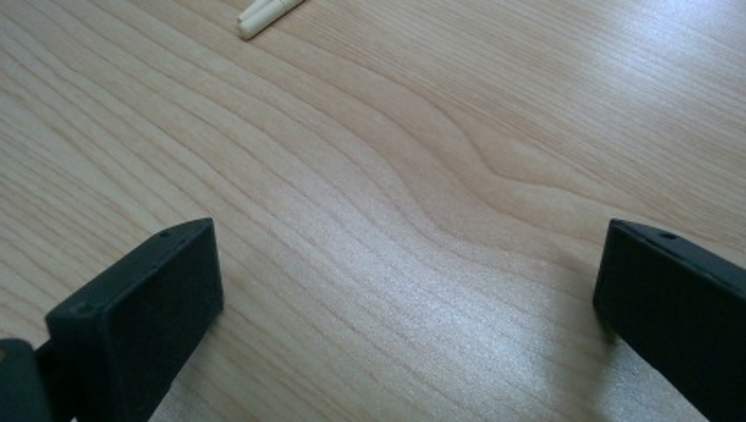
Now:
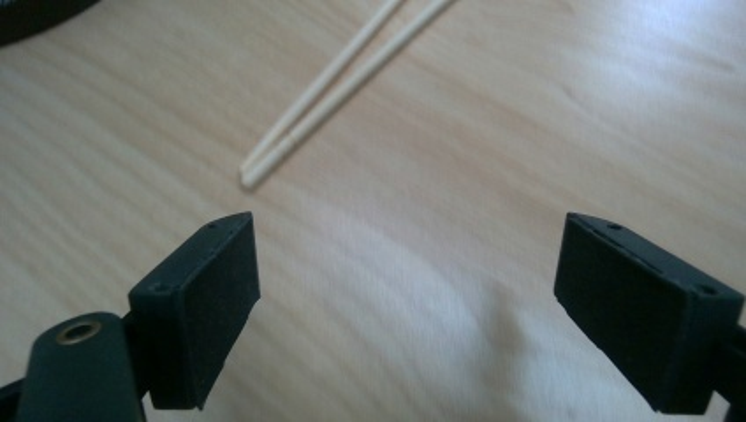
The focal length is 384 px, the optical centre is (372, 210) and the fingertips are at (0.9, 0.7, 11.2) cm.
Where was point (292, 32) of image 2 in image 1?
out of view
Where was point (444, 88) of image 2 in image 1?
out of view
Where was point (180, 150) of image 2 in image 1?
[179, 5]
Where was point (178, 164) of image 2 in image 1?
[177, 16]
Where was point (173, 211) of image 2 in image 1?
[169, 55]
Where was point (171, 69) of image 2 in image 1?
out of view
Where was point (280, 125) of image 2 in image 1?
out of view
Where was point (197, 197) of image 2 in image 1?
[196, 43]
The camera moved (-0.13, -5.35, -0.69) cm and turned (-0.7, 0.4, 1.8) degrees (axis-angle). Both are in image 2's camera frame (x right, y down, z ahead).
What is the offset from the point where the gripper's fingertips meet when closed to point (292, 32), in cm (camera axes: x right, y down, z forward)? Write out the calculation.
Same point in image 1: out of view, so can't triangulate
Estimated depth ~ 17.7 cm
Right of the camera = (x - centre x) * depth / focal length = (292 - 372) * 17.7 / 384 = -3.7 cm
Down from the camera = (y - centre y) * depth / focal length = (32 - 210) * 17.7 / 384 = -8.2 cm
From the fingertips = (right, down, depth) - fingertips = (-3.7, -8.2, 17.7) - (0.9, 0.7, 11.2) = (-4.6, -8.9, 6.5) cm
Is that point where the fingertips would close? no
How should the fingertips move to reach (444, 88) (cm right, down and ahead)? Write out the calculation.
Same point in image 1: out of view, so can't triangulate
Estimated depth ~ 16.1 cm
Right of the camera = (x - centre x) * depth / focal length = (444 - 372) * 16.1 / 384 = 3.0 cm
Down from the camera = (y - centre y) * depth / focal length = (88 - 210) * 16.1 / 384 = -5.1 cm
From the fingertips = (right, down, depth) - fingertips = (3.0, -5.1, 16.1) - (0.9, 0.7, 11.2) = (2.1, -5.8, 4.9) cm
Is that point where the fingertips would close? no
